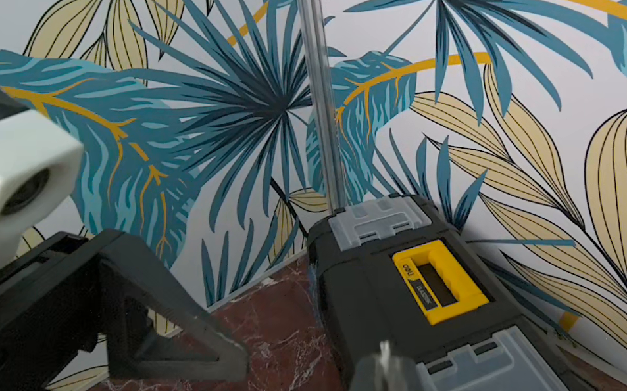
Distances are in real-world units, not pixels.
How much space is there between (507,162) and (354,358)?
34.6cm

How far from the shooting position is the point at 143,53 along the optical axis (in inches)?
27.68

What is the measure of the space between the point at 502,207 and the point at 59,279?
59.8cm

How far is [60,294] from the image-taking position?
20.5 cm

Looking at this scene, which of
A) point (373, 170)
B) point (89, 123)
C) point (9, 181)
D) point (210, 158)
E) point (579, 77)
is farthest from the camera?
point (373, 170)

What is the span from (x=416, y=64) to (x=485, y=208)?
24.5 centimetres

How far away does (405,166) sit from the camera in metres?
0.80

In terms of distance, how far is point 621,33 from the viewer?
0.43 metres

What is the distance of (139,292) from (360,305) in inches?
12.95

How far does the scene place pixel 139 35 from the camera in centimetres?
69.1

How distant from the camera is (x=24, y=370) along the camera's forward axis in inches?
8.07

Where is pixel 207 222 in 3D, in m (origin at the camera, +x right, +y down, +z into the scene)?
(-0.183, 0.039, 0.860)

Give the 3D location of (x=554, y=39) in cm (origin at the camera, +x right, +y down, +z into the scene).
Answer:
(29.9, -17.9, 49.2)

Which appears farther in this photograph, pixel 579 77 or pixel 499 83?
pixel 499 83

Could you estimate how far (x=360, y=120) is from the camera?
0.86 meters

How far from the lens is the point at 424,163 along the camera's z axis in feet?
2.49

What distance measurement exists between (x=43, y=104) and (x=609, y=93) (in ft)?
2.40

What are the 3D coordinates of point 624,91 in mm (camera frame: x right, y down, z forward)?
(358, -109, 451)

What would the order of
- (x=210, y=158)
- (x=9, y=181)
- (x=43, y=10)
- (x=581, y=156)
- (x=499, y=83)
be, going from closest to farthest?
(x=9, y=181), (x=581, y=156), (x=499, y=83), (x=43, y=10), (x=210, y=158)

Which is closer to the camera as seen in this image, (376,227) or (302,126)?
(376,227)

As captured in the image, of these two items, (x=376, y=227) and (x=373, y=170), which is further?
(x=373, y=170)

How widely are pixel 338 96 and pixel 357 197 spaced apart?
0.695 feet

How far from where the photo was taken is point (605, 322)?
1.921 ft
